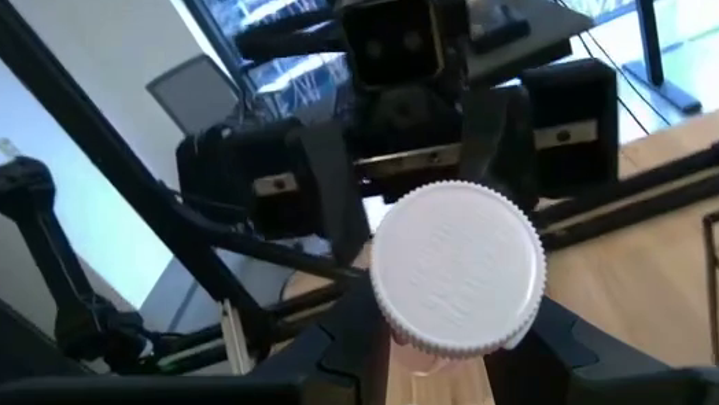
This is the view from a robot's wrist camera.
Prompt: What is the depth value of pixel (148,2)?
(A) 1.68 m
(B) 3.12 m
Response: B

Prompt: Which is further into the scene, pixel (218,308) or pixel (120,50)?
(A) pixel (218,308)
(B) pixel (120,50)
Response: B

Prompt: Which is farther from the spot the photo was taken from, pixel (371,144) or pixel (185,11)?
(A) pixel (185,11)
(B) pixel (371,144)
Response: A

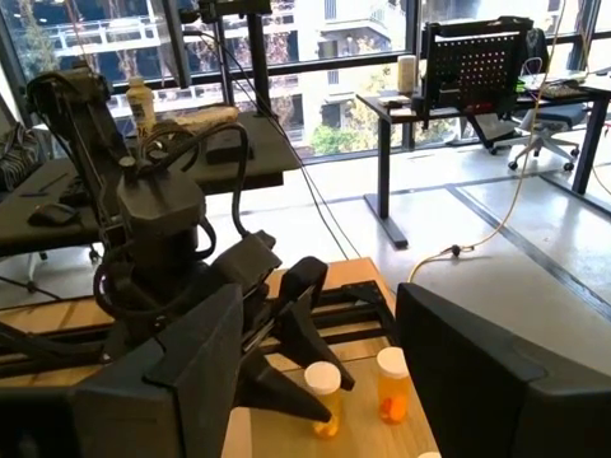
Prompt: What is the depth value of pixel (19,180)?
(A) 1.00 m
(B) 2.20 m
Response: B

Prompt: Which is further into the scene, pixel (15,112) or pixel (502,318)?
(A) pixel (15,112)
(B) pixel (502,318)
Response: A

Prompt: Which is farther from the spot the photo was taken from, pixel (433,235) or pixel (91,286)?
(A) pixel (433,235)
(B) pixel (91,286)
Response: A

